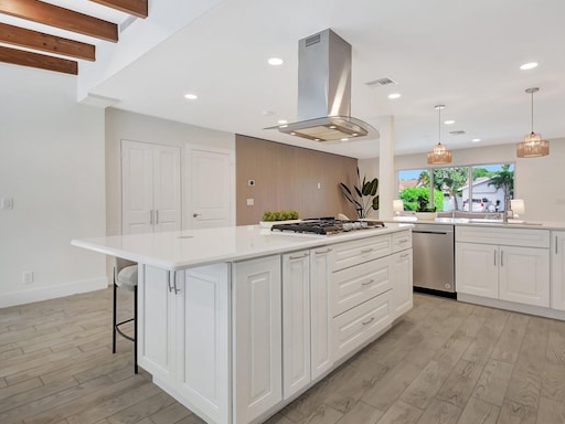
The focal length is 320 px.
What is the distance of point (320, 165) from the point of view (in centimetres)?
774

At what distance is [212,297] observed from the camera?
5.01 ft

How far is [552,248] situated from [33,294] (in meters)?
5.41

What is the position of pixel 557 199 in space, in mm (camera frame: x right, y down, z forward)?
(5496, -253, 6074)

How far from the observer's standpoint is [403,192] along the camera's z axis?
336 inches

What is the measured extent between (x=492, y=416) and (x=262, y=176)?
204 inches

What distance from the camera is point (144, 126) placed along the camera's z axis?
181 inches

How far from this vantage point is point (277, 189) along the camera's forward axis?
6.59 m

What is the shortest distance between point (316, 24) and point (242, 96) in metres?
1.70

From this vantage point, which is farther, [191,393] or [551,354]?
[551,354]

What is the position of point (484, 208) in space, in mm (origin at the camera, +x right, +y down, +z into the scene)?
(4771, -92, 7257)

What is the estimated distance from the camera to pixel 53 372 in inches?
87.0

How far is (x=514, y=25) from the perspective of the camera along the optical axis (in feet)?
6.84

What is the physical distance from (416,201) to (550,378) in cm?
669

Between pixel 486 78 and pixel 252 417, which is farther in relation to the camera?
pixel 486 78

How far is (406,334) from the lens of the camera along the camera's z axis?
107 inches

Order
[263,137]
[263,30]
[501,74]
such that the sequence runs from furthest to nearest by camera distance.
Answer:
[263,137] → [501,74] → [263,30]

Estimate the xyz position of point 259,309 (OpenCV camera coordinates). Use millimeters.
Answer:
(-107, 475, 1566)

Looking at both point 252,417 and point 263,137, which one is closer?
point 252,417

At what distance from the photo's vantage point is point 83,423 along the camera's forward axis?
1710mm

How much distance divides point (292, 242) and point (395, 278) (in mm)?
1343

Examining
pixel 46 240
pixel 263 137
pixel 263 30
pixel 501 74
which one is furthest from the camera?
pixel 263 137

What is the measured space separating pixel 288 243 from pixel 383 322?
130 centimetres
